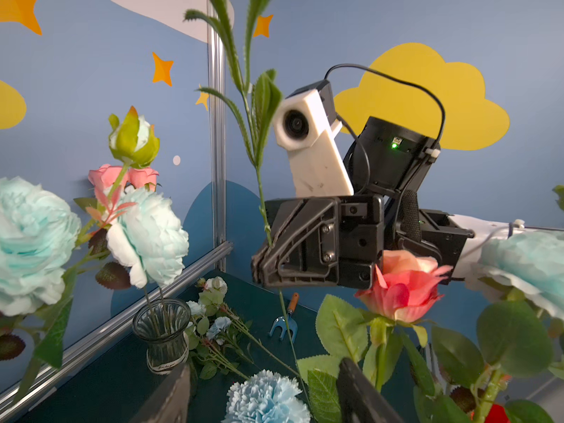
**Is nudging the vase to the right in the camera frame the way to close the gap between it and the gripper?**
yes

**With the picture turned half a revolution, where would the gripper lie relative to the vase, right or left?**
left

